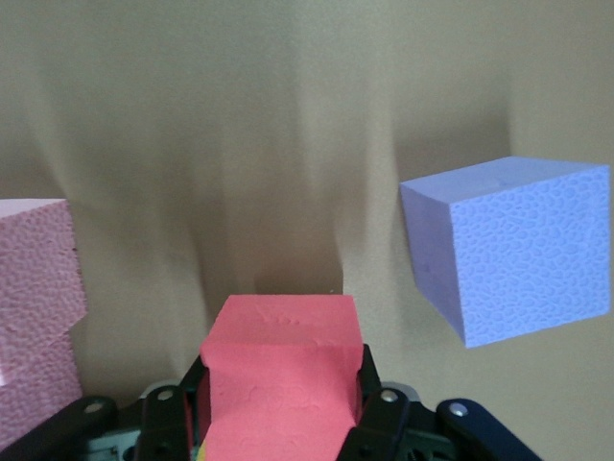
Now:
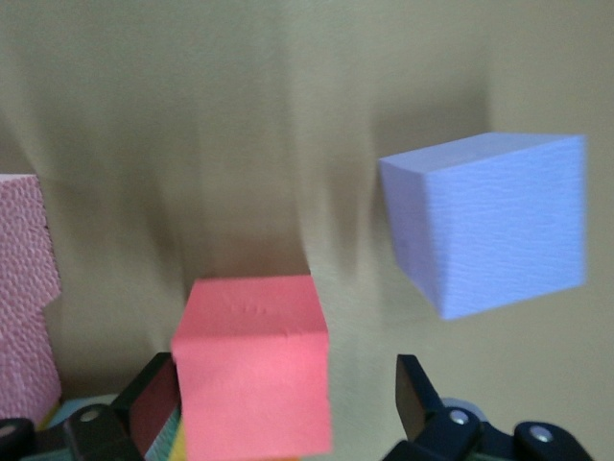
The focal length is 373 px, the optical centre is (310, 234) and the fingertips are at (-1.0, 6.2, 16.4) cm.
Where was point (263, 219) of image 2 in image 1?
[285, 241]
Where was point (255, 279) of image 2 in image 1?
[290, 295]
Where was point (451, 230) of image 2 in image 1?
[475, 259]
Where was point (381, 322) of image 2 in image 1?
[401, 344]
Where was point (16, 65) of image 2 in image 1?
[51, 96]
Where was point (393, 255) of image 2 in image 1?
[413, 278]
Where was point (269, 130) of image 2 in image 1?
[291, 155]
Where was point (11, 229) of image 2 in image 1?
[43, 253]
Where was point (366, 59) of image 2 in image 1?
[387, 85]
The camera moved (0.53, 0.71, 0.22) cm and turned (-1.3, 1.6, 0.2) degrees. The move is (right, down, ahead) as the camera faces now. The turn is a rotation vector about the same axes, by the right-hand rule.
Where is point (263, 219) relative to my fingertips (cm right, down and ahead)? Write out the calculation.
Match in image 1: (285, 241)
Lens distortion: small
Corrected for the turn = (285, 241) rotated by (1.3, -1.6, -0.2) degrees = (275, 233)
Shift in y = 233 − 219 = 14 px
Pixels from centre = 233 − 234 = -1 px
Depth = (focal length × move down − pixels from centre × move ahead) ÷ shift = (373 × 0.71 − (-1) × 0.22) ÷ 14 = (264.83 − (-0.22)) ÷ 14 = 265.05 ÷ 14 = 18.9 cm
Right of the camera = (x − centre x) × depth ÷ focal length = (263 − 310) × 18.9 ÷ 373 = -2.4 cm
Down from the camera = (y − centre y) × depth ÷ focal length = (219 − 234) × 18.9 ÷ 373 = -0.8 cm
From the fingertips = (right, down, depth) − fingertips = (-2.4, -0.8, 18.9) − (-1.0, 6.2, 16.4) = (-1.4, -7.0, 2.5) cm
Is that point where the fingertips would close? no
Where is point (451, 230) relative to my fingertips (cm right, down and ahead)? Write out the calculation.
Match in image 1: (475, 259)
Lens distortion: small
Corrected for the turn = (475, 259) rotated by (1.3, -1.6, -0.2) degrees = (463, 250)
Shift in y = 250 − 230 = 20 px
Pixels from centre = 250 − 234 = 16 px
Depth = (focal length × move down − pixels from centre × move ahead) ÷ shift = (373 × 0.71 − 16 × 0.22) ÷ 20 = (264.83 − 3.52) ÷ 20 = 261.31 ÷ 20 = 13.1 cm
Right of the camera = (x − centre x) × depth ÷ focal length = (451 − 310) × 13.1 ÷ 373 = 5.0 cm
Down from the camera = (y − centre y) × depth ÷ focal length = (230 − 234) × 13.1 ÷ 373 = -0.1 cm
From the fingertips = (right, down, depth) − fingertips = (5.0, -0.1, 13.1) − (-1.0, 6.2, 16.4) = (6.0, -6.3, -3.3) cm
Is that point where the fingertips would close? no
